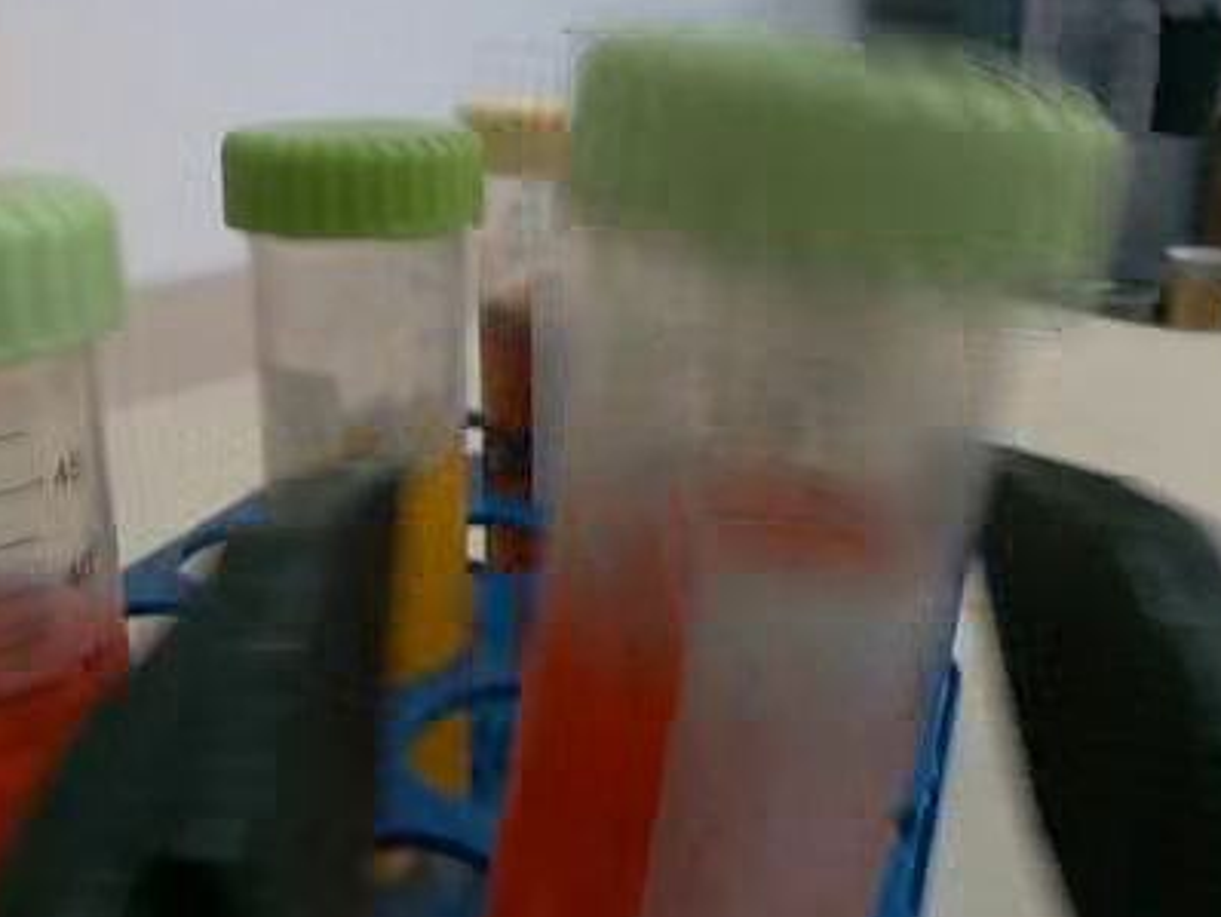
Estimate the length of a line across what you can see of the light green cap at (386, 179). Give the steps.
Real size ≈ 3.2 cm
Opposite edges: (225, 179), (480, 179)
Apparent size = 480 - 225 = 255 px
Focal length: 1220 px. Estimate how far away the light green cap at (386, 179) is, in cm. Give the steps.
Depth = focal length · real size / apparent size = 1220 · 3.2 / 255 = 15.3 cm
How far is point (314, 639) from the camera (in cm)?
7.9
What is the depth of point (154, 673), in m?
0.080
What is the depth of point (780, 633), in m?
0.081
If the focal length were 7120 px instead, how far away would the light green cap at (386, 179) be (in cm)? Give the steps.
Depth = focal length · real size / apparent size = 7120 · 3.2 / 255 = 89.3 cm
